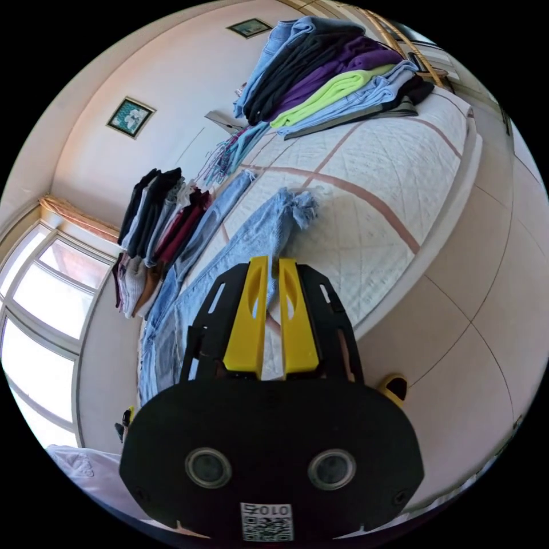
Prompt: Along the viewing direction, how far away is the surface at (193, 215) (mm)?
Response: 564 mm.

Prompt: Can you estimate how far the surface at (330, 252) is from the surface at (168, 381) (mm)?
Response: 521 mm.

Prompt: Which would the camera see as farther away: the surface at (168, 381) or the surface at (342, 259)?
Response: The surface at (168, 381).

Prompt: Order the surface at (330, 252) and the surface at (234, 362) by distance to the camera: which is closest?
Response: The surface at (234, 362).

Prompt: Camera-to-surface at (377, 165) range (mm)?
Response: 158 mm.

